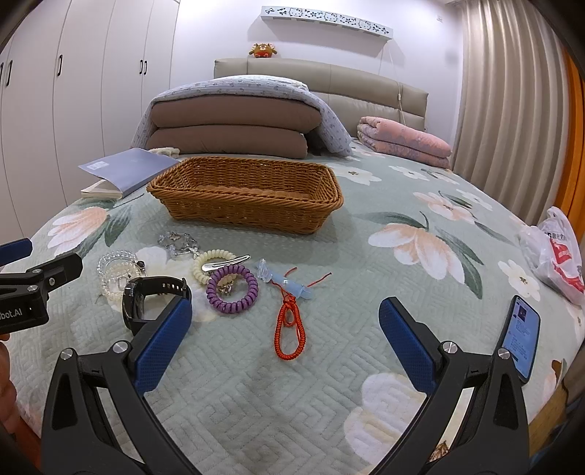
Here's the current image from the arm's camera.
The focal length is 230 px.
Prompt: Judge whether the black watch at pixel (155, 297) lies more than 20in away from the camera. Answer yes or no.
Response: no

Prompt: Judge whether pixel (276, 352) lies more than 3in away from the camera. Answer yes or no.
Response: yes

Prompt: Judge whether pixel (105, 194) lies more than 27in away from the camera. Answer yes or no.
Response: no

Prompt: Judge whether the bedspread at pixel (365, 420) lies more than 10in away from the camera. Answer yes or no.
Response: no

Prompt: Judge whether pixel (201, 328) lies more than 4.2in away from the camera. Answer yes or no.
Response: yes

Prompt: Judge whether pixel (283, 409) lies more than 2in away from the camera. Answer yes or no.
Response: yes

